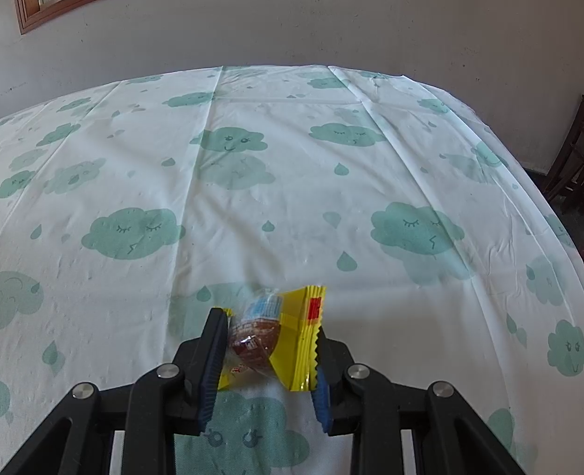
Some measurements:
Work out how far the small yellow snack packet at (298, 334) is from the camera's viewpoint. In m, please.

0.093 m

Is the cloud-print tablecloth at (266, 179) farther from the camera than the surface at (104, 240), or is it the other way around?

the cloud-print tablecloth at (266, 179)

In this picture, how far from the camera is the surface at (372, 83), in m?

0.377 m

Distance, the surface at (99, 394) to the small yellow snack packet at (298, 334), in m?

0.067 m

the surface at (140, 321) or the surface at (426, 116) nearer to camera

the surface at (140, 321)

How far is the surface at (99, 394) from me, looking through this camera, in m?

0.057 m

